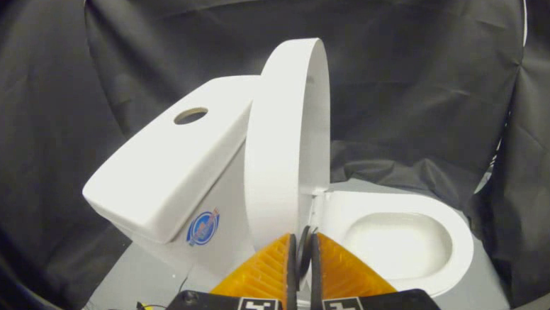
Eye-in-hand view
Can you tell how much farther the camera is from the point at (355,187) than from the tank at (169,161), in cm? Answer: 96.1 centimetres
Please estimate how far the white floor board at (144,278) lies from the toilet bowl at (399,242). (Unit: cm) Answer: 97.1 centimetres
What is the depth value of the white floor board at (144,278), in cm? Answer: 68.9 centimetres
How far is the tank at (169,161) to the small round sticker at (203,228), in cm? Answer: 8.7 centimetres
